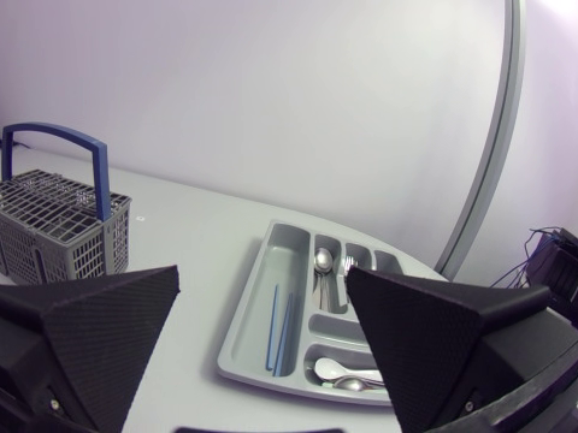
Q: Less than 23 centimetres between the lens and point (114, 208)? Write 1 for yes and 0 for no.
A: 0
Q: From where this photo was taken, how far away is point (284, 401)? No need to be exact.
A: About 26 centimetres.
Q: Along the viewing direction, how far away is point (189, 87)? No need to be exact.
A: About 67 centimetres.
Q: Of point (217, 349) and point (258, 34), which sits deeper in the scene?
A: Point (258, 34).
Q: Going by depth from the camera, is point (288, 132) the nearer one relative to point (376, 411)? Write 1 for yes and 0 for no.
A: 0
Q: What's the straight distance from point (114, 208) over to point (189, 87)? No need to be exact.
A: About 52 centimetres.
